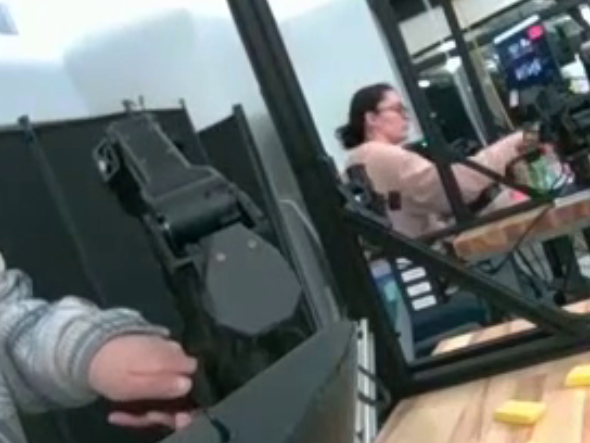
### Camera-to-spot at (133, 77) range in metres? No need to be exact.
4.0

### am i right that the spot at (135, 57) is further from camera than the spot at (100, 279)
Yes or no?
yes

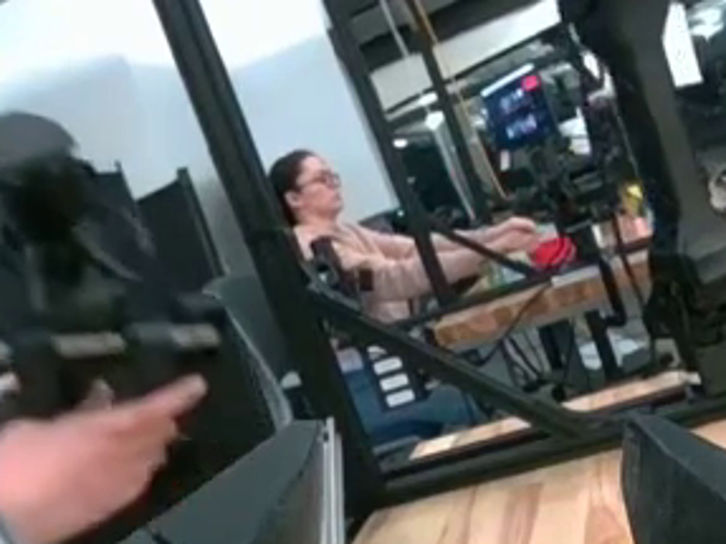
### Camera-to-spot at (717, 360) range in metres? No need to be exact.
0.7

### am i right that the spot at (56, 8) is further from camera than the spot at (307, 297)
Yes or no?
yes

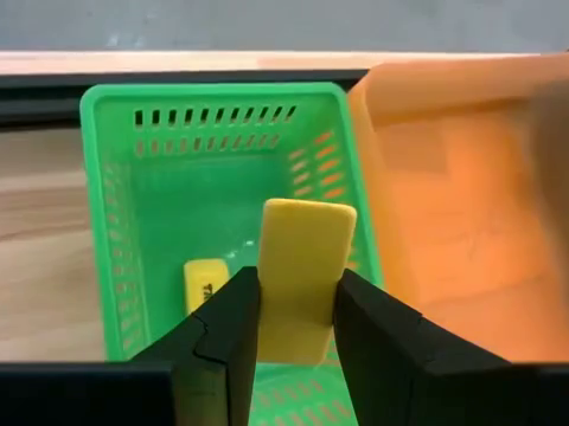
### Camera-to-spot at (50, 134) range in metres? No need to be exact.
0.2

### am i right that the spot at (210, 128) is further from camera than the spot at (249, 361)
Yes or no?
yes

